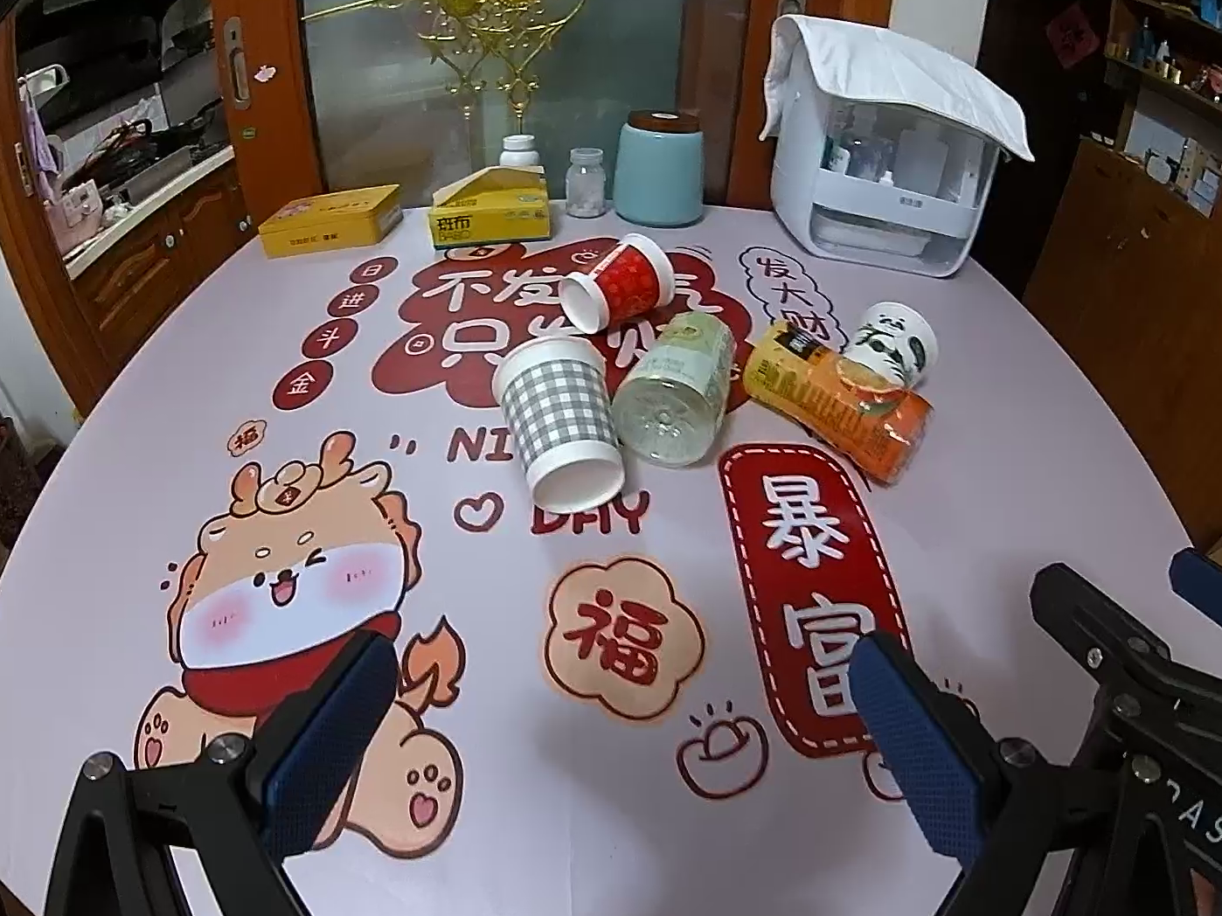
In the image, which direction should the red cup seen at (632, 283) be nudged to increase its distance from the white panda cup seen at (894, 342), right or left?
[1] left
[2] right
1
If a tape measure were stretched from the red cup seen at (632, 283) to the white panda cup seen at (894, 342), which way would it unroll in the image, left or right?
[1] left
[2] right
2
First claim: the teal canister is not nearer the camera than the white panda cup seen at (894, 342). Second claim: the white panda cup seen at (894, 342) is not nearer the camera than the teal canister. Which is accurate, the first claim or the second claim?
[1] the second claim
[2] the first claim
2
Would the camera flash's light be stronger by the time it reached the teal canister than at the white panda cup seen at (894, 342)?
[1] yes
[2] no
2
